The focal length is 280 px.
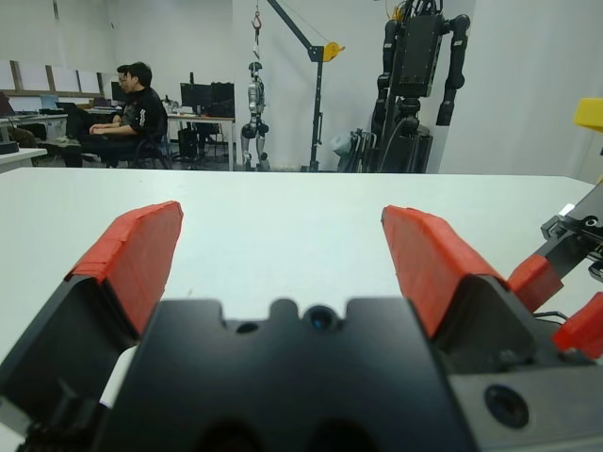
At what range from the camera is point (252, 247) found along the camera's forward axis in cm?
34.4

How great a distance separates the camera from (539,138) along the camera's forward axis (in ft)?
8.42

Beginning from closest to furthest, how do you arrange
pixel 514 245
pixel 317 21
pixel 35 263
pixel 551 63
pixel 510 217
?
pixel 35 263, pixel 514 245, pixel 510 217, pixel 551 63, pixel 317 21

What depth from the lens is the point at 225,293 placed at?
0.823ft

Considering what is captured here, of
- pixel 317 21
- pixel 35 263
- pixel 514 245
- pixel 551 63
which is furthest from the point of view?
pixel 317 21

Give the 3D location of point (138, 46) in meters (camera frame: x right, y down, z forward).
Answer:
(-1.866, -2.466, 3.630)

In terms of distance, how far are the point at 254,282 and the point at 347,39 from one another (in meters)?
3.51

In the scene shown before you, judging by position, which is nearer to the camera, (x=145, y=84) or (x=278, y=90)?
(x=145, y=84)

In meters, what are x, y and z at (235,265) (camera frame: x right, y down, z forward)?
(-0.051, 0.030, 0.300)

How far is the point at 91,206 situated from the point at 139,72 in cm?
260.9

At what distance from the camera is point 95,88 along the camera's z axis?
374.2 cm

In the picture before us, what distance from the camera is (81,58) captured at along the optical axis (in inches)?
138.01

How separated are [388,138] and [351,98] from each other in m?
1.33

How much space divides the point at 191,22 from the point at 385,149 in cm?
305.0

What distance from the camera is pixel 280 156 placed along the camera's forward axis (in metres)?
3.47

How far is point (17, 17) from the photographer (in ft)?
9.29

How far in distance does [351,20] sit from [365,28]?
161 millimetres

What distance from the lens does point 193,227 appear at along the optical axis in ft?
1.30

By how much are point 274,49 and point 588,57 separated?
2887 mm

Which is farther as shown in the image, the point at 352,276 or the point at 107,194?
the point at 107,194

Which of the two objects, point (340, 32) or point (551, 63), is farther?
point (340, 32)

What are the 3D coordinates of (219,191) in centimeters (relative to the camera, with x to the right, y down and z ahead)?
(-13.5, -9.5, 59.3)

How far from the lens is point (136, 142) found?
8.537ft
